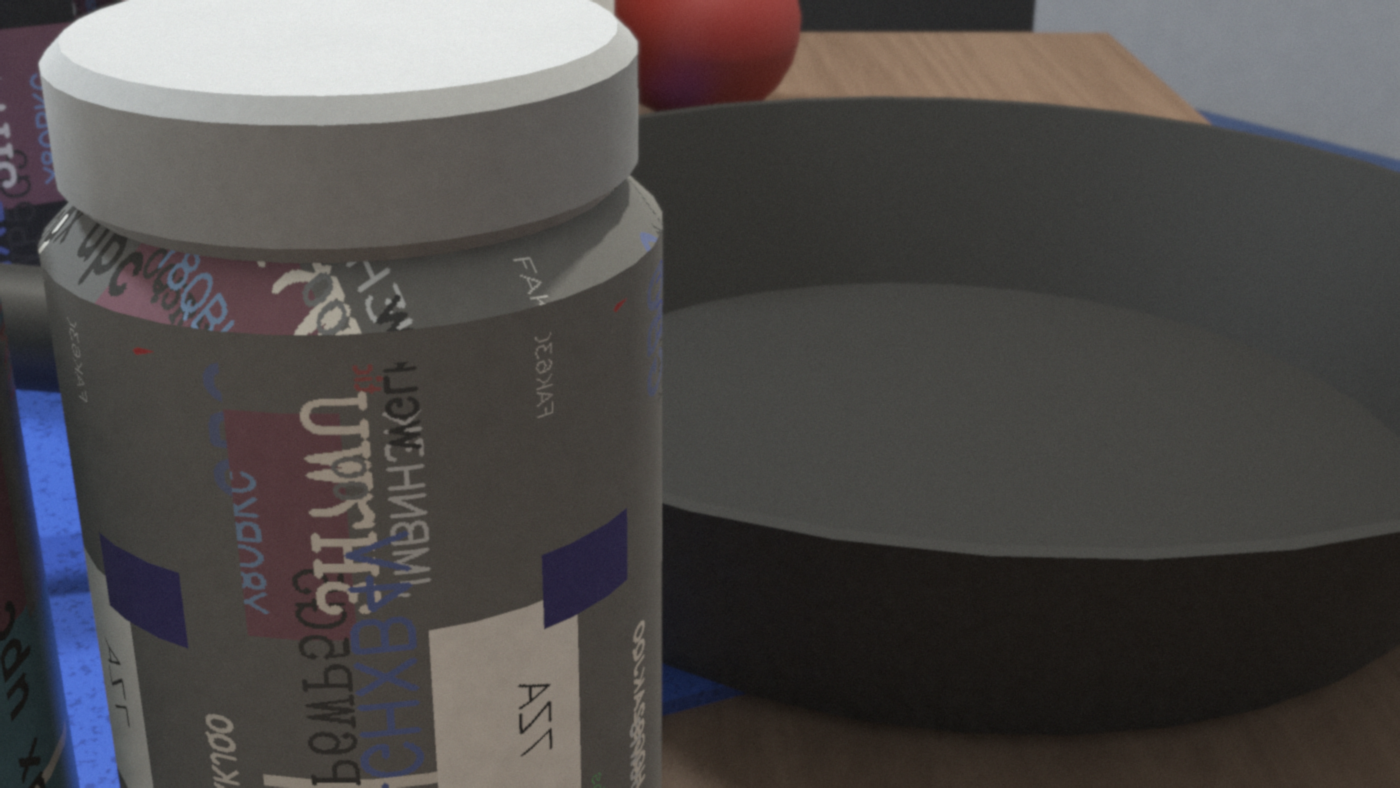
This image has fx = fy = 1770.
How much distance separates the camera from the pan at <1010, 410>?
Around 376 mm.

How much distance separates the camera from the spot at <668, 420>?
Around 370 mm.

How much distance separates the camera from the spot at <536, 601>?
Around 172 mm.

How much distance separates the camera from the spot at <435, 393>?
Around 158 mm.

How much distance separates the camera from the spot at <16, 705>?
Around 178 mm.

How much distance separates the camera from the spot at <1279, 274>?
Around 410 mm.

